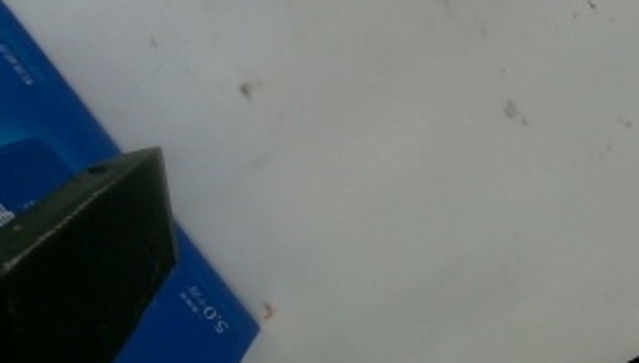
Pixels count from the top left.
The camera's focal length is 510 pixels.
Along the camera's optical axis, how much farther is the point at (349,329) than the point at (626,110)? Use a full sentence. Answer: Depth-wise, the point at (349,329) exceeds the point at (626,110) by 0.069 meters.
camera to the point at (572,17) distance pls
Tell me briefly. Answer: The point at (572,17) is at a depth of 0.235 meters.
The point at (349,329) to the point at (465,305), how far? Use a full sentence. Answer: From the point at (349,329) to the point at (465,305) it is 0.071 meters.
